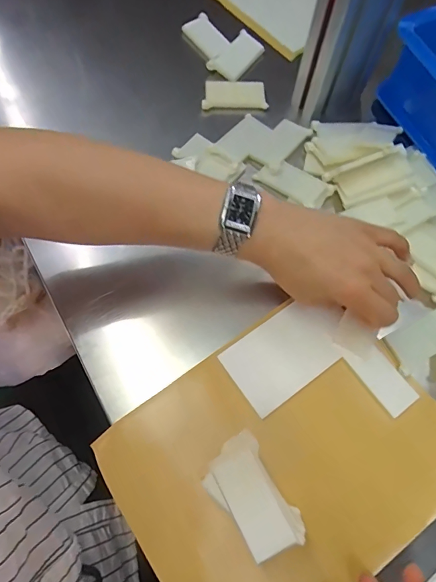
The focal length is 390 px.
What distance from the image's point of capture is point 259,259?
0.308m

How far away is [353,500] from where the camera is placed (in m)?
0.335

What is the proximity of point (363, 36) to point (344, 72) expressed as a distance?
3.8 cm

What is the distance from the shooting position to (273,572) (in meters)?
0.318

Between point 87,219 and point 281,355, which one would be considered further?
point 281,355

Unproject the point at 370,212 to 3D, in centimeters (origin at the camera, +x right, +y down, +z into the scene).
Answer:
(15.5, -8.0, 39.9)

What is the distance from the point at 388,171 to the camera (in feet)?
1.329

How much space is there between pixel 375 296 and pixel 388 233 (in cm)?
6.0

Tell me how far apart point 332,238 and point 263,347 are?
119 mm

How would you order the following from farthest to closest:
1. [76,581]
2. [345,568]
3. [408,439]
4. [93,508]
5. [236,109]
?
[236,109] → [93,508] → [408,439] → [345,568] → [76,581]

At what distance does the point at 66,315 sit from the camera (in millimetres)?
477

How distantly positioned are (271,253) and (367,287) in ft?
0.258

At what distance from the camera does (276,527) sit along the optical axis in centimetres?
27.4

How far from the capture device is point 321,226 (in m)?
0.300

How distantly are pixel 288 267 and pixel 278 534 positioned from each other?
0.190 meters

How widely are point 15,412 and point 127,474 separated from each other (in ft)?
0.555

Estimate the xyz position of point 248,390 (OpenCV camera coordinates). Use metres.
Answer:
(0.027, 0.088, 0.348)

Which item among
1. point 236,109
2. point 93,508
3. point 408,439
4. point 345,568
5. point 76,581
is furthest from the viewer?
point 236,109

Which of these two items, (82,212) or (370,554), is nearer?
(82,212)

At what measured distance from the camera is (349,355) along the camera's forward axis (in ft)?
1.197

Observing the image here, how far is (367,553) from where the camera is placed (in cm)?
31.0

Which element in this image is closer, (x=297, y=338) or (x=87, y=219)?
(x=87, y=219)

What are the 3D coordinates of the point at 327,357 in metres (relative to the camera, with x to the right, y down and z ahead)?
(0.100, 0.061, 0.362)
